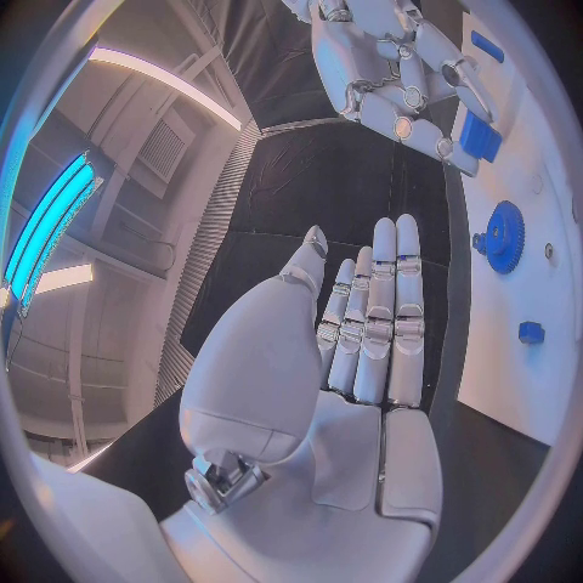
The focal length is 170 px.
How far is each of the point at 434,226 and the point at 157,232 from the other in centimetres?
247.3

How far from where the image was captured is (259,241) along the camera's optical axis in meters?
0.933

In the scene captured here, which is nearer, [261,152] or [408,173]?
[408,173]

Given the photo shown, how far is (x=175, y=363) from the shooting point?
1.110 meters

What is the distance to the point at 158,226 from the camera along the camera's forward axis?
4.926 ft

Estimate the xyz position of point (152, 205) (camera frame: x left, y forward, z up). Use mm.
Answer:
(1671, 1406, 844)

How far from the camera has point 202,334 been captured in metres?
0.954

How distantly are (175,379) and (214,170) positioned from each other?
1681 mm

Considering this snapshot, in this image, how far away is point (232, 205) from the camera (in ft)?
3.791

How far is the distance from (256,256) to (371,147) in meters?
0.867

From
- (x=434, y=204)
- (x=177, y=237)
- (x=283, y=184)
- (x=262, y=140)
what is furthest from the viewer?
(x=177, y=237)

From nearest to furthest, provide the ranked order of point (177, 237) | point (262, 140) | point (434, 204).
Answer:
point (434, 204), point (262, 140), point (177, 237)

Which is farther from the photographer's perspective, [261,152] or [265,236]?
[261,152]

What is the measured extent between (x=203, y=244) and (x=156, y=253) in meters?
0.854

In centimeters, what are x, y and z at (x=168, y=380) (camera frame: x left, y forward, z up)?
(110.5, 112.2, -60.8)

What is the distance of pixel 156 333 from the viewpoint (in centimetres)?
129.8

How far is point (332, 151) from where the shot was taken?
0.866 m

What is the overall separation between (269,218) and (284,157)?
430 mm

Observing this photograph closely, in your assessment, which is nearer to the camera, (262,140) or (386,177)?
(386,177)

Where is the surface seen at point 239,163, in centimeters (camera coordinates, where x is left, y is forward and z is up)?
(48.9, 126.6, 96.0)

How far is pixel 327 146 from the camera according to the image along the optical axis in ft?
2.913

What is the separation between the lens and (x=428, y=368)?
0.485 m

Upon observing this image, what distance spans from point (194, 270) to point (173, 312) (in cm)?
40.5
